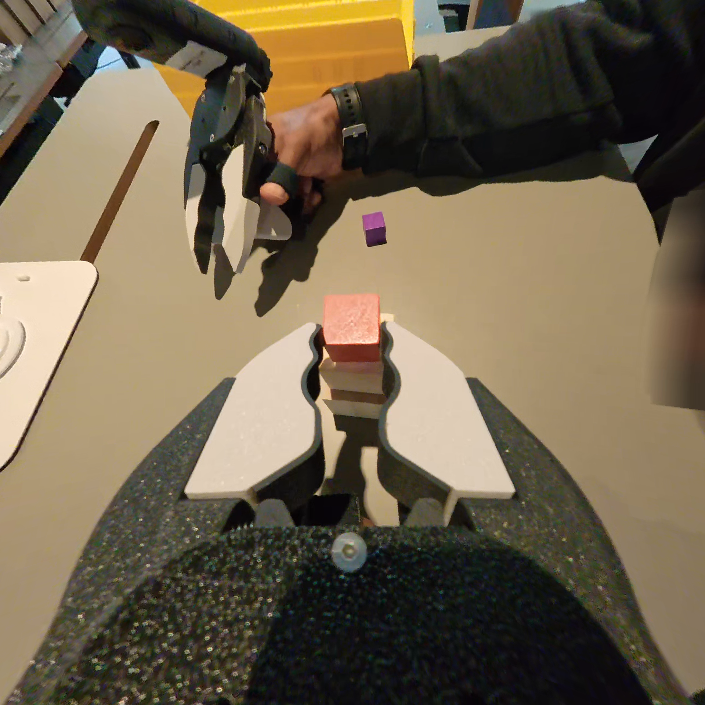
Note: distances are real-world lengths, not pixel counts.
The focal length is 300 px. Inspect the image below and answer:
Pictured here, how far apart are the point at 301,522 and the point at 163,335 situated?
214 mm

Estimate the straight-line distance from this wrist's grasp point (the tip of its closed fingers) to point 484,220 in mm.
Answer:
242

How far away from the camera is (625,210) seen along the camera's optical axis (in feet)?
0.949

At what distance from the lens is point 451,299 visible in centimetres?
27.0

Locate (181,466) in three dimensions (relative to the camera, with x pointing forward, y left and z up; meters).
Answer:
(0.068, 0.039, -0.026)

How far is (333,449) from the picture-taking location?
0.230 meters

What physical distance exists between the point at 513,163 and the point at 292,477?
0.379 meters

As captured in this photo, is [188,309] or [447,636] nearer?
[447,636]

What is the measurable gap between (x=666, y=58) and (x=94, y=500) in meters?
0.572

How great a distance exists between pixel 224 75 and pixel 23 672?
17.26 inches

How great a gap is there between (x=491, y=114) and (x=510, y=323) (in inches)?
7.79

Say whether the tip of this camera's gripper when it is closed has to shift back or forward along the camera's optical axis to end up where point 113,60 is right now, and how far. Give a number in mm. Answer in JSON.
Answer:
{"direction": "forward", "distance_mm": 1605}

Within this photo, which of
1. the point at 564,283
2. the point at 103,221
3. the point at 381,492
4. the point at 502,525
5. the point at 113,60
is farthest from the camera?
the point at 113,60

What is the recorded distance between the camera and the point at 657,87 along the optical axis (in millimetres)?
252

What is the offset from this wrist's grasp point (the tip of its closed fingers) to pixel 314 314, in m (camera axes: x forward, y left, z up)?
(0.135, 0.036, 0.026)

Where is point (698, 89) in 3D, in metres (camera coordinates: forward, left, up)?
(0.241, -0.282, 0.214)

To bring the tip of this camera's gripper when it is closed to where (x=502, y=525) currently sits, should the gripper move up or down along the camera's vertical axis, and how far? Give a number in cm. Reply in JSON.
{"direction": "down", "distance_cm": 4.4}

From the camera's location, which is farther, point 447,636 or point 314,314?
point 314,314

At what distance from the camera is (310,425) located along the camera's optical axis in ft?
0.258

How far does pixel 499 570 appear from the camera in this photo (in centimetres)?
4.8

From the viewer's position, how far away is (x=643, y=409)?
0.219 meters

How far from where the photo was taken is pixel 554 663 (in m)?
0.040

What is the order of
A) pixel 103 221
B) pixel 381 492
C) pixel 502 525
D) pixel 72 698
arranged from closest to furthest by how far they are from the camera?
pixel 72 698
pixel 502 525
pixel 381 492
pixel 103 221

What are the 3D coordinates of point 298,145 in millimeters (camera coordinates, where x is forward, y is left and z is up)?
(246, 45, 172)

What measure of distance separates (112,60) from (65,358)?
254.6 cm

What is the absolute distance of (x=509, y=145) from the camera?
29.3cm
